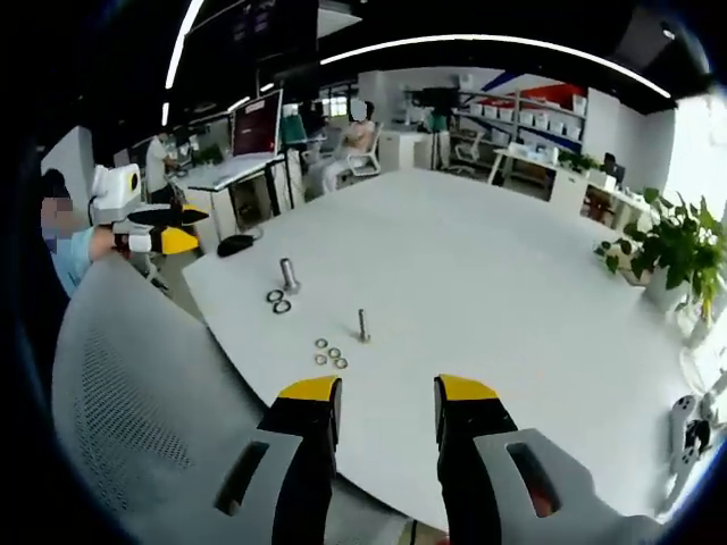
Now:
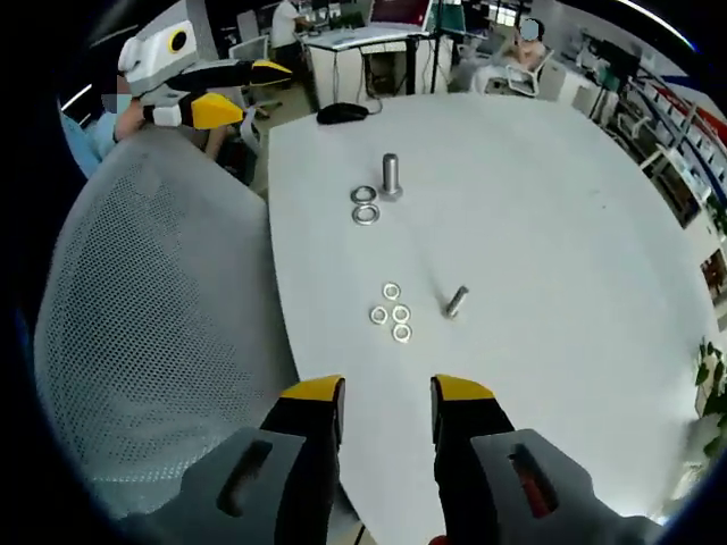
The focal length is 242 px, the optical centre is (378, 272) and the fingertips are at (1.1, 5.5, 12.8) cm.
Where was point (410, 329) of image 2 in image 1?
[345, 360]
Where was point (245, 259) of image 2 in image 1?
[204, 359]
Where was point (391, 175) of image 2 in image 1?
[289, 273]
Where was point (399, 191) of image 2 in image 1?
[298, 285]
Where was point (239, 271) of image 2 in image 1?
[205, 367]
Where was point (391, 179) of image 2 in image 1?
[290, 277]
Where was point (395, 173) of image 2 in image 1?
[291, 271]
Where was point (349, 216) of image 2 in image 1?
[270, 312]
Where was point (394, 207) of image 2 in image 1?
[299, 295]
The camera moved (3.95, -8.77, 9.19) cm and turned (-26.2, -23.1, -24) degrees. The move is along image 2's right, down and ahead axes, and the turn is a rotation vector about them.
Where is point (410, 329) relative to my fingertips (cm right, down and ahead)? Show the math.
Match in image 1: (345, 360)
Lens distortion: small
Corrected for the turn = (345, 360) rotated by (26.2, 23.1, 24) degrees = (433, 248)
Disparity in y = 248 - 329 = -81 px
Pixels from centre = 248 - 272 = -24 px
Depth = (focal length × move down - pixels from centre × move ahead) / disparity = (242 × (-8.77) - (-24) × 9.19) / (-81) = (-2122.34 - (-220.56)) / (-81) = -1901.78 / (-81) = 23.5 cm
Right of the camera ≈ 3.2 cm
Down from the camera ≈ 5.7 cm
From the fingertips = (right, down, depth) - fingertips = (3.2, 5.7, 23.5) - (1.1, 5.5, 12.8) = (2.1, 0.2, 10.7) cm
Would closing now pinch that exact spot? no
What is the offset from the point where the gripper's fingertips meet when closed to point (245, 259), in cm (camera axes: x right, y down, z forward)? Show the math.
Match in image 1: (204, 359)
Lens distortion: too large to triangulate
Depth ≈ 27.7 cm
Right of the camera ≈ -17.1 cm
Down from the camera ≈ -1.7 cm
From the fingertips = (right, down, depth) - fingertips = (-17.1, -1.7, 27.7) - (1.1, 5.5, 12.8) = (-18.2, -7.2, 14.9) cm
Would closing now pinch that exact spot? no
